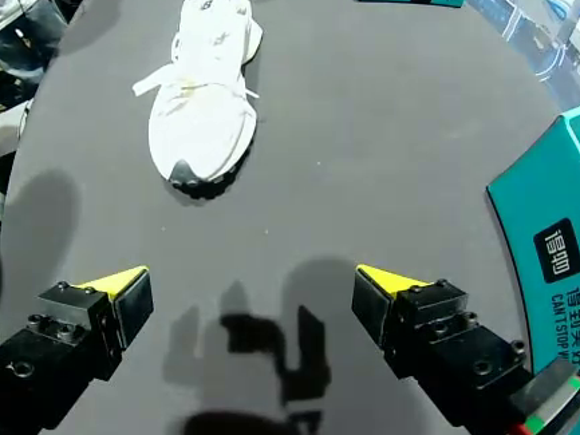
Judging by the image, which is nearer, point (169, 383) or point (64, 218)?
point (169, 383)

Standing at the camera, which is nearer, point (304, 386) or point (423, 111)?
point (304, 386)

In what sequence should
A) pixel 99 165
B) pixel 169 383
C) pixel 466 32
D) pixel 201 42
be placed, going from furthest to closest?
pixel 466 32, pixel 99 165, pixel 201 42, pixel 169 383

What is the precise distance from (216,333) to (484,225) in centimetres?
29.6

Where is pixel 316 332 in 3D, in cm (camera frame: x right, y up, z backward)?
(2.5, -10.0, -23.1)

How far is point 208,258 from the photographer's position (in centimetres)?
24.8

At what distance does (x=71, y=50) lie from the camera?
34.9cm

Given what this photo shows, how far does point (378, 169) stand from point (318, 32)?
0.796 feet

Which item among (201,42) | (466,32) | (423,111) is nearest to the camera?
(201,42)

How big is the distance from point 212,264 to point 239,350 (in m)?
0.081

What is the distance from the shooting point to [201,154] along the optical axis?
22.3cm

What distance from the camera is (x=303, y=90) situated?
0.318m

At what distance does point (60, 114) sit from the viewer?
0.969 feet

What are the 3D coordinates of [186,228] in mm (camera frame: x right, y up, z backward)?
(-96, -12, -256)

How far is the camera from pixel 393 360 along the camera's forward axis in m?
0.087

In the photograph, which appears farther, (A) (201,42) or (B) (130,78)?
(B) (130,78)

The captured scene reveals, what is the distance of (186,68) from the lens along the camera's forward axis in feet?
0.750

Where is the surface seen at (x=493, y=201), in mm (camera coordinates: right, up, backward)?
(243, 7, -274)

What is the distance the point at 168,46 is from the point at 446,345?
1.526ft

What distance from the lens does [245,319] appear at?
0.761 ft

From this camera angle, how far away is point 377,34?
371 mm

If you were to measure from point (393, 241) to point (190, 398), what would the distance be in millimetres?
232

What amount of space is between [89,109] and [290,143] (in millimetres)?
286
